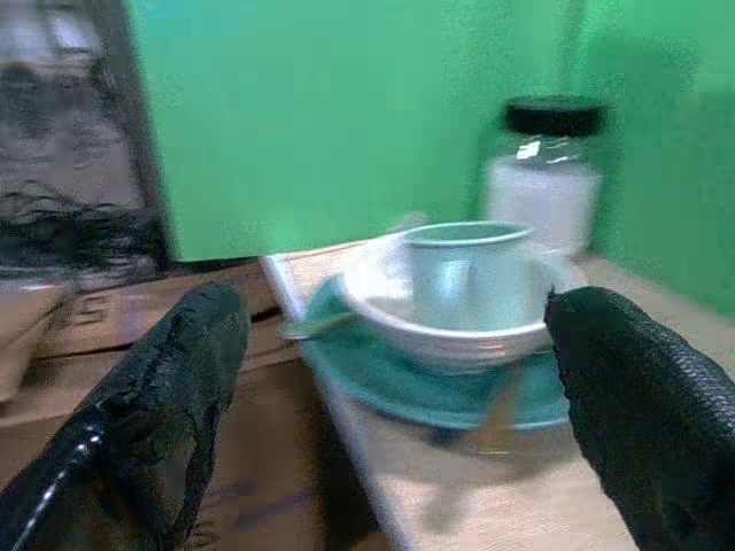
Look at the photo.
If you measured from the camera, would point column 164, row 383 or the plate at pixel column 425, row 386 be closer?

That's point column 164, row 383.

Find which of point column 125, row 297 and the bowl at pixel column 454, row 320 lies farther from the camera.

That's point column 125, row 297.

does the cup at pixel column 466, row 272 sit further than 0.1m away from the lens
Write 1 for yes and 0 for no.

1

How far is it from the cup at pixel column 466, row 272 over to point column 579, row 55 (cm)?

About 37.4cm.

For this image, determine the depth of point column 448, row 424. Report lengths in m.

It's roughly 0.234m from the lens.

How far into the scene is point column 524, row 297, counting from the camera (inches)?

11.4in.

